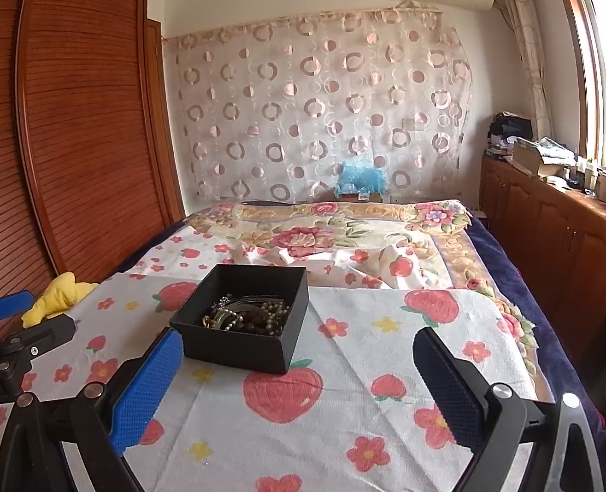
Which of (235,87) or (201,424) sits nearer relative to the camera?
(201,424)

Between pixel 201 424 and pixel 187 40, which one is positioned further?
pixel 187 40

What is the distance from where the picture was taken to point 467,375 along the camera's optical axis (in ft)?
0.230

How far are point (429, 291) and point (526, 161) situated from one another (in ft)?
5.140

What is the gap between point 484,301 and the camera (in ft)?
1.119

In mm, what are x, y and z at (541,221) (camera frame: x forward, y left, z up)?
(1141, -1304, 140)

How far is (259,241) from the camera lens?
1.230 metres

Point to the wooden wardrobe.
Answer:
[46,125]

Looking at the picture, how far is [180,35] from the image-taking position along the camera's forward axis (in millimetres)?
1716

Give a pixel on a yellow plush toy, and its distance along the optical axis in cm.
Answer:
(58, 294), 50.0 cm

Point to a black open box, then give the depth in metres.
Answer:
(244, 317), 0.336 metres

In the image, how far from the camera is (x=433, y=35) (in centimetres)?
147.4

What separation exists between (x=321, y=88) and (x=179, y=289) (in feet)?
6.204

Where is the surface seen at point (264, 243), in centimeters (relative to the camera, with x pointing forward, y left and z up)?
(120.2, 16.4, 1.1)

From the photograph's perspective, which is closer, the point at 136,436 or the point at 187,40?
the point at 136,436

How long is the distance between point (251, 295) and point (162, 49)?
8.183 feet

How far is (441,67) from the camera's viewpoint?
1.580 meters

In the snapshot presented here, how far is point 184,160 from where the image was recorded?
7.281 ft

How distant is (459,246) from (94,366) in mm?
1205

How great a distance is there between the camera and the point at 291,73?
5.941ft
